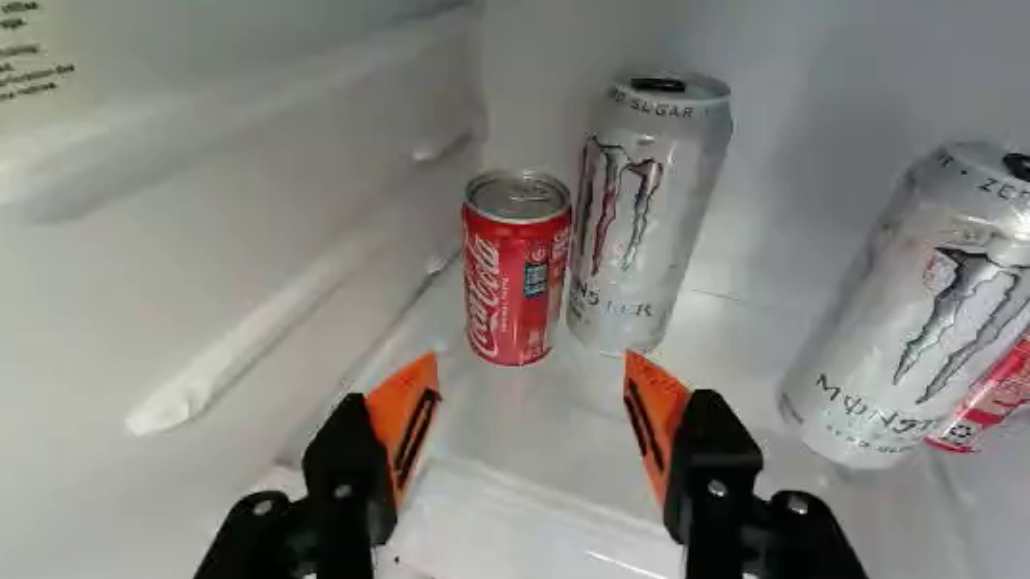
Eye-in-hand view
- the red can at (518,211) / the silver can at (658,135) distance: 70 mm
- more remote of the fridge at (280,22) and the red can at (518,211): The red can
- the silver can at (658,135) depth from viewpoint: 195 mm
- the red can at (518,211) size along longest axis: 107 mm
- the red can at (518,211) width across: 51 mm
